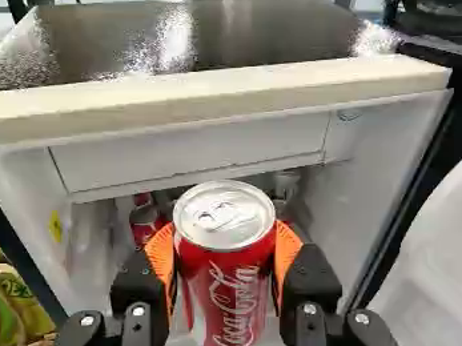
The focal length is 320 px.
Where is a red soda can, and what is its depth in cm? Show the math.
Location: (145, 220)
Edge pixels: (132, 230), (161, 215)
Size in pixels = sqrt((161 - 132)^2 + (230 - 215)^2) = 33 px
Real size: about 5.6 cm
Depth = focal length * real size / size in pixels = 320 * 5.6 / 33 = 54.3 cm
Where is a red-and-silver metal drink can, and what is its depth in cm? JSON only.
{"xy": [223, 217], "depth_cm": 17.3}
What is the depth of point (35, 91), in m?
0.250
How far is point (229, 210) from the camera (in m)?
0.177
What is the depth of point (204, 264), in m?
0.164
